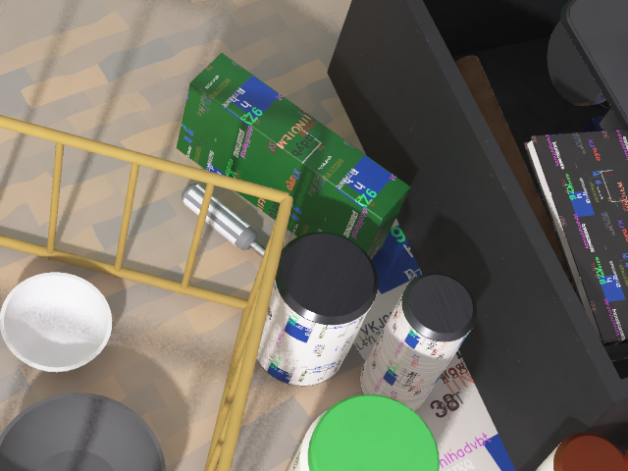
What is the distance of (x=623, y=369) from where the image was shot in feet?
3.680

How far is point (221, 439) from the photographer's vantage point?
949 millimetres

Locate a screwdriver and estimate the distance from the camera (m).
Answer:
[223,220], 1.099 m

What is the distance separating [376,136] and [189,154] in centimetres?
15.2

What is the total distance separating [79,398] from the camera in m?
0.977

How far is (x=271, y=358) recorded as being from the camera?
1.038 meters

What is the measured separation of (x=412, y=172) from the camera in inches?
43.54

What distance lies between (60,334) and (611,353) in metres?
0.424

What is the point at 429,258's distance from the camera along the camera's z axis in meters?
1.114

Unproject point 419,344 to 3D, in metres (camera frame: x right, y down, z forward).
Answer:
(0.072, 0.075, 0.964)

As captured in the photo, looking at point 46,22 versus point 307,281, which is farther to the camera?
point 46,22

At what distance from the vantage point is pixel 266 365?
1050 millimetres

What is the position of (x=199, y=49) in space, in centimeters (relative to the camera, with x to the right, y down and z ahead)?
(-9.7, -15.8, 120.2)

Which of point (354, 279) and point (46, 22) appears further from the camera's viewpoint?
point (46, 22)

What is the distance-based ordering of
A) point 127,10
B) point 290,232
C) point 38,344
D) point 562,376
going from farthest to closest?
1. point 127,10
2. point 290,232
3. point 38,344
4. point 562,376

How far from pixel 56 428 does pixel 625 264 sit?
1.365ft

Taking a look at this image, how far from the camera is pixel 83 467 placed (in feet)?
3.249

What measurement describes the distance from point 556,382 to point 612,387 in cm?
6.3

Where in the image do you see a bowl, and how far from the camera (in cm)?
[55,322], 104.2 cm
